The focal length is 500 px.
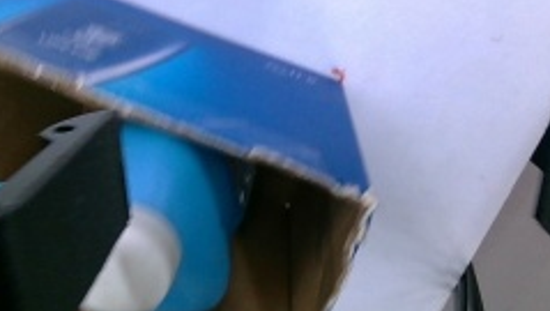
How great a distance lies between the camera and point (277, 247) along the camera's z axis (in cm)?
29.5

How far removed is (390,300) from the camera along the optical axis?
38.2 cm

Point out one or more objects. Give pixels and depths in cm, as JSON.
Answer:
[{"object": "bottle", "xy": [180, 208], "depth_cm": 17.7}, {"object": "box", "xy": [146, 61], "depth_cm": 20.9}]

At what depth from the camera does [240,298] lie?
0.810 ft

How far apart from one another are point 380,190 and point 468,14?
0.421 feet

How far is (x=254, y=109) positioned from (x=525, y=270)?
106.9 cm

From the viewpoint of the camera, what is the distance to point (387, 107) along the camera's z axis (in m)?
0.325

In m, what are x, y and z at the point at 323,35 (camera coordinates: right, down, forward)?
(0.030, -0.075, 0.309)

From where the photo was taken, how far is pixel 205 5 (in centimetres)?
30.5

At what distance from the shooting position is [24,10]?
21.3 centimetres

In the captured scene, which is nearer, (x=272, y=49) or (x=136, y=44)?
(x=136, y=44)

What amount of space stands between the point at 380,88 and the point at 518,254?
0.906 meters

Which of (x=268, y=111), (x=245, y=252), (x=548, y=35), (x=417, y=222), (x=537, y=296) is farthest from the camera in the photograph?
(x=537, y=296)

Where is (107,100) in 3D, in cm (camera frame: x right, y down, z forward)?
(-5.4, -1.8, 16.2)

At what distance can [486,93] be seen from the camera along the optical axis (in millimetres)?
320

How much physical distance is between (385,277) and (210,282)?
0.709ft

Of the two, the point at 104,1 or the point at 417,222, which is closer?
the point at 104,1

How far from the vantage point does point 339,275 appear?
184mm
